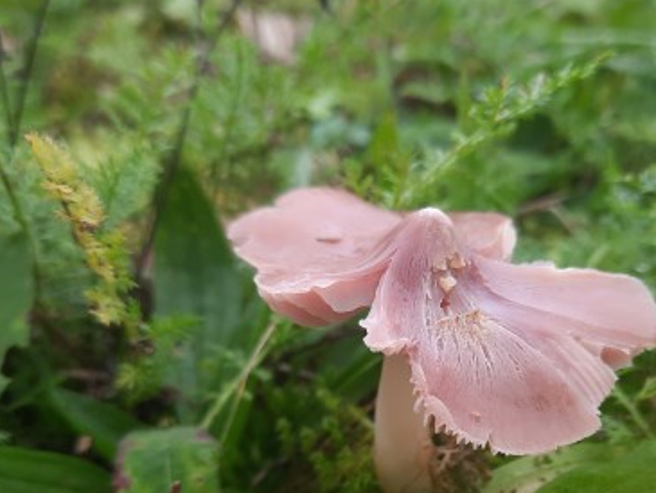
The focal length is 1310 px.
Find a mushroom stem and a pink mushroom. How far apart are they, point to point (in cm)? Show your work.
Mushroom stem: pixel (401, 434), depth ≈ 18.2 cm
Pink mushroom: pixel (450, 322), depth ≈ 16.7 cm
Gap in the image plane ≈ 1.6 cm
Depth gap = 18.2 - 16.7 = 1.5 cm
Straight-line distance = √(gap in the image plane² + depth gap²) = √(1.6² + 1.5²) = 2.2 cm
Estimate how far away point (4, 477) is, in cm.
17.5
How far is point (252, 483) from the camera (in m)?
0.19
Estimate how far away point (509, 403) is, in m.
0.16
